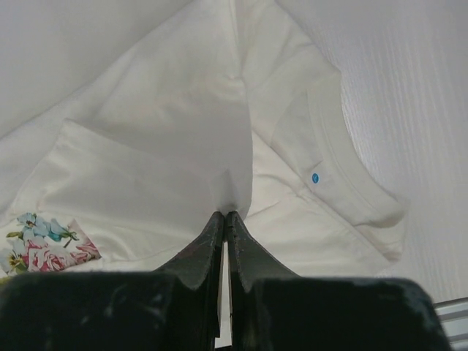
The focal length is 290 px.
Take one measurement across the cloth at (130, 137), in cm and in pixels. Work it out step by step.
Real span ≈ 33.1 cm
Edge pixels: (5, 137), (349, 137)
Span in the image = 349 - 5 = 344 px
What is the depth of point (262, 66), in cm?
24.0
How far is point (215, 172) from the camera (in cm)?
27.0
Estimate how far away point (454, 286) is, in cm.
28.1
